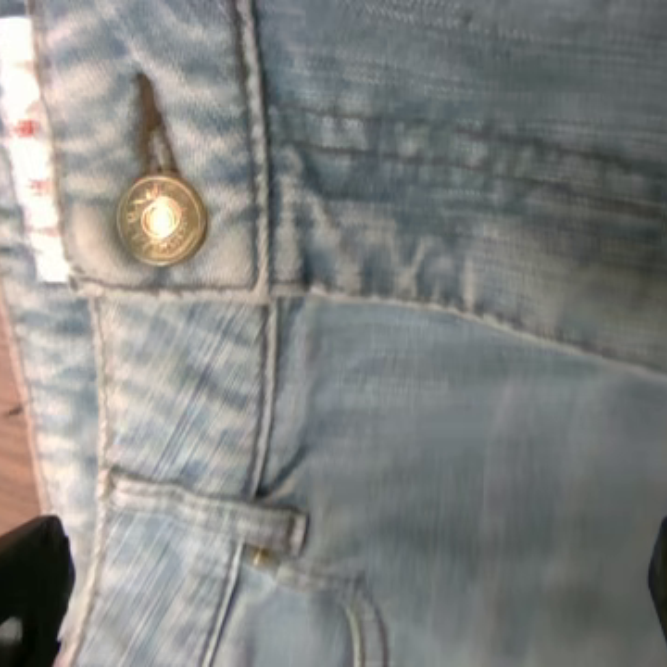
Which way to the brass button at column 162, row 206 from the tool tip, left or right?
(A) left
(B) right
A
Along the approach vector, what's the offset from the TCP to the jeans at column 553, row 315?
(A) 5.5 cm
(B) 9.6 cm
A
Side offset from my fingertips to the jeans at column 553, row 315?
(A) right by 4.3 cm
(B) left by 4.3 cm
A
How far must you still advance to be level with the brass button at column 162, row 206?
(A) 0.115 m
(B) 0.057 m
B
